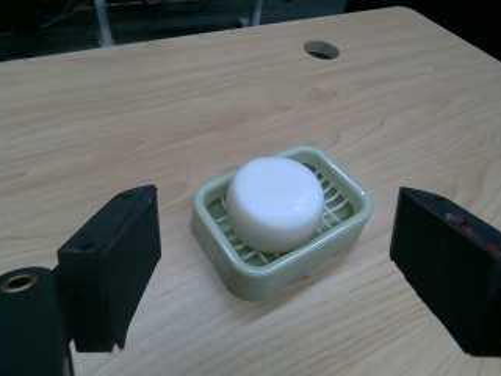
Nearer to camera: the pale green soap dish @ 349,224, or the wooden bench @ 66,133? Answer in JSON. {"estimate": "pale green soap dish"}
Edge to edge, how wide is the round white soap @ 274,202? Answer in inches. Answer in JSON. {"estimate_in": 2.5}
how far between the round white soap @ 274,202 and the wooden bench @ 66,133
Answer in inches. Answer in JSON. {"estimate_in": 8.3}
